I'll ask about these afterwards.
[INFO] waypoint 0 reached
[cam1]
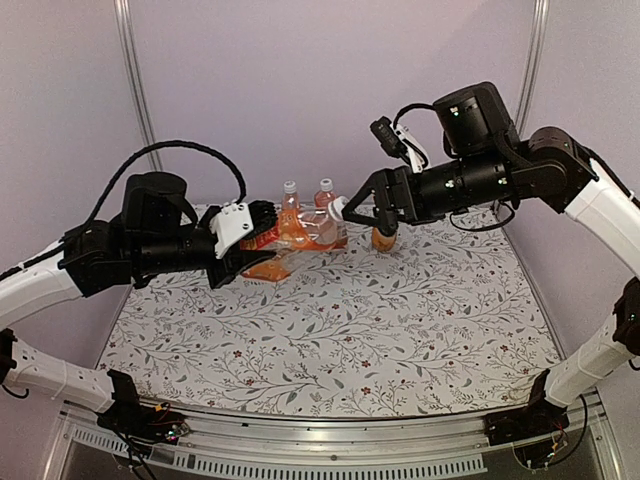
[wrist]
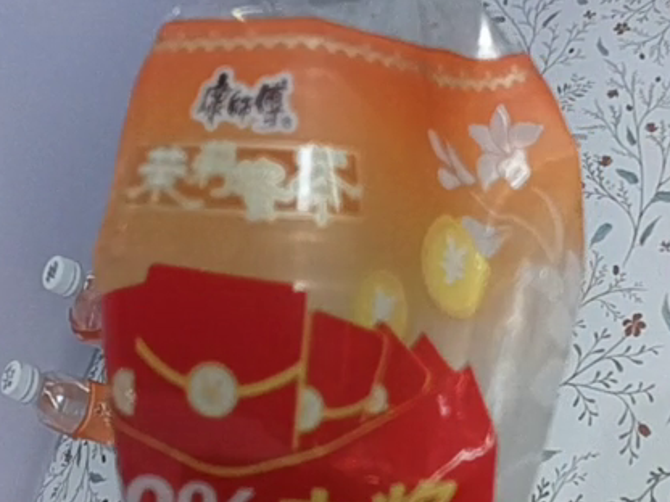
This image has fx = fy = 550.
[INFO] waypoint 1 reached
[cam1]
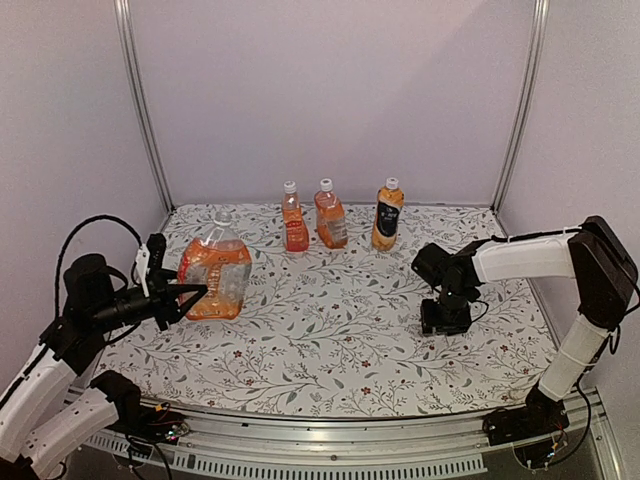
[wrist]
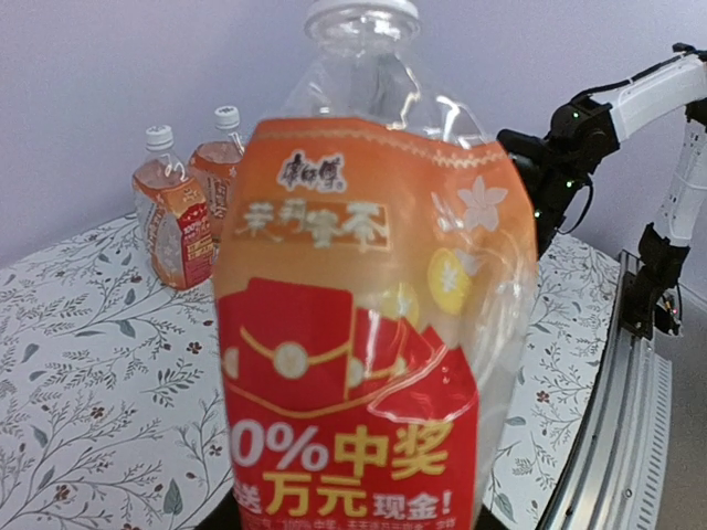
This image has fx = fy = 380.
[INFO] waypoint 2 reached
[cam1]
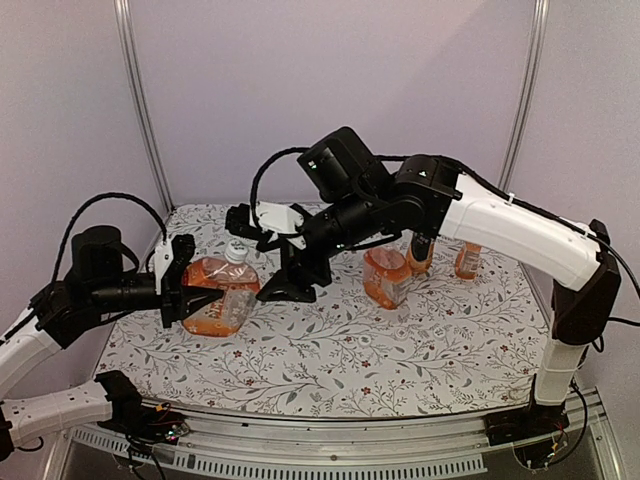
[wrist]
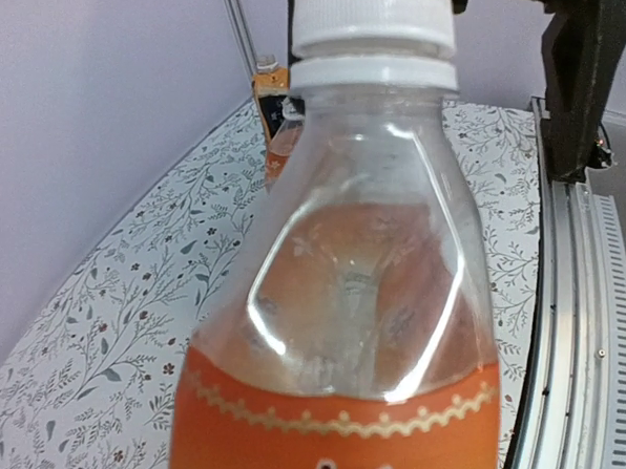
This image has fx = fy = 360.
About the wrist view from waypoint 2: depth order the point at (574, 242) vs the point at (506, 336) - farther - The point at (574, 242).
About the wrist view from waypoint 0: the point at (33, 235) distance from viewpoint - 59.2 cm.
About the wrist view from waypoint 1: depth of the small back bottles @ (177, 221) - 37.0 cm.
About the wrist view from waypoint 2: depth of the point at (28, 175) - 47.1 cm.
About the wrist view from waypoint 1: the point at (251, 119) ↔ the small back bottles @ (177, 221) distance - 41.6 cm.
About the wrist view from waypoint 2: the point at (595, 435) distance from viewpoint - 23.3 cm.
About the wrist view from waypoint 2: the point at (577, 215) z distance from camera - 42.2 cm.
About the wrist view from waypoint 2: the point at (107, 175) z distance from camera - 62.1 cm.
